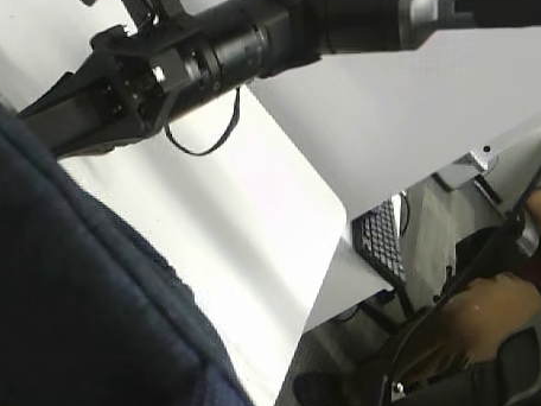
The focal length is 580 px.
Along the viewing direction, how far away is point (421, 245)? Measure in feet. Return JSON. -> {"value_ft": 9.2}
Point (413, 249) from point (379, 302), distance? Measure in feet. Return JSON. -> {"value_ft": 2.0}
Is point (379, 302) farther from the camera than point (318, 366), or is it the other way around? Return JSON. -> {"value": "point (379, 302)"}
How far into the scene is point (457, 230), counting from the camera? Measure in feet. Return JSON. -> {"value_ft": 11.0}
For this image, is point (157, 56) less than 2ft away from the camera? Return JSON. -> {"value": true}
